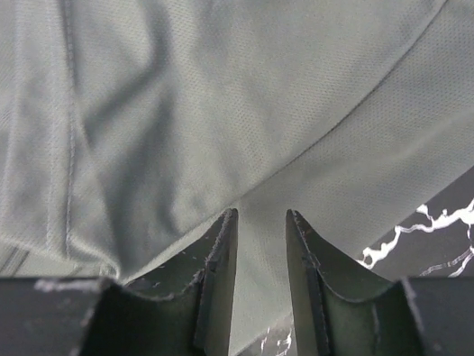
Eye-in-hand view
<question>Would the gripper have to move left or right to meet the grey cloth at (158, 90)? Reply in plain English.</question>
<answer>With respect to the fingers, the grey cloth at (158, 90) is located on the left.</answer>
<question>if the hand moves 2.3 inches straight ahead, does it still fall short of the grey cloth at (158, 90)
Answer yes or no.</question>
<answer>no</answer>
